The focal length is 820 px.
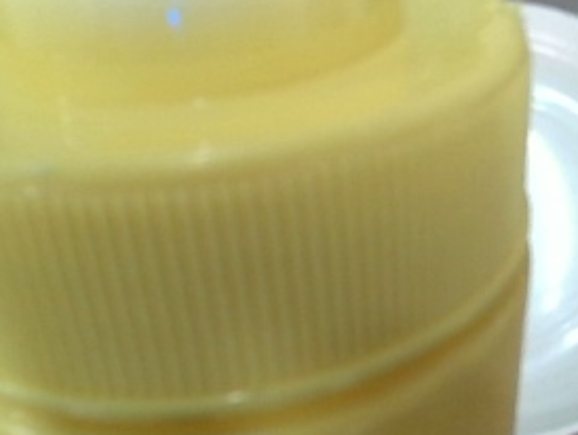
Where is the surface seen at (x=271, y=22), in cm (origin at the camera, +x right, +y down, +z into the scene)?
(-0.2, -1.8, 7.6)

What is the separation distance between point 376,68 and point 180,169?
0.271 ft

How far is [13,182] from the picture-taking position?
0.051 meters

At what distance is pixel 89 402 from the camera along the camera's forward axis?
0.054 metres

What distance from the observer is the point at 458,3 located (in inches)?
10.98

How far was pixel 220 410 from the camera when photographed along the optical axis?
0.179 feet

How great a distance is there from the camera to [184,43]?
7.2 cm

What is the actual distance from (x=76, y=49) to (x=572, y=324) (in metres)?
0.339

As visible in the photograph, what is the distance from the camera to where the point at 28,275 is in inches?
2.06

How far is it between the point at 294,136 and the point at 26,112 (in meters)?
0.022

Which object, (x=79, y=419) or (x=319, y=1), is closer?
(x=79, y=419)

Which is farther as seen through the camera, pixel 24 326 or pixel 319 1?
pixel 319 1

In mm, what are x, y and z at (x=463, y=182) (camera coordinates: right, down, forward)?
(51, -10, 236)

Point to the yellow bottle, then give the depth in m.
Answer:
(222, 370), 0.054 m

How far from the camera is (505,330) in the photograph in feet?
0.876

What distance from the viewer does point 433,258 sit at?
0.060 m
